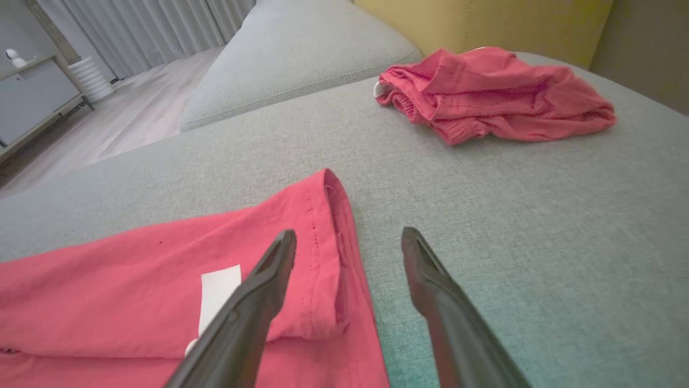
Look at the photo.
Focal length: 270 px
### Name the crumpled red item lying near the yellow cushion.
A piece of clothing

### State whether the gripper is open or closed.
The gripper is open.

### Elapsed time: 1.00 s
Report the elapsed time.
1.00 s

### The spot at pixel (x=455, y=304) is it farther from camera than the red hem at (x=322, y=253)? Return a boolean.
false

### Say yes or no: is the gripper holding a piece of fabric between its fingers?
No, it isn't.

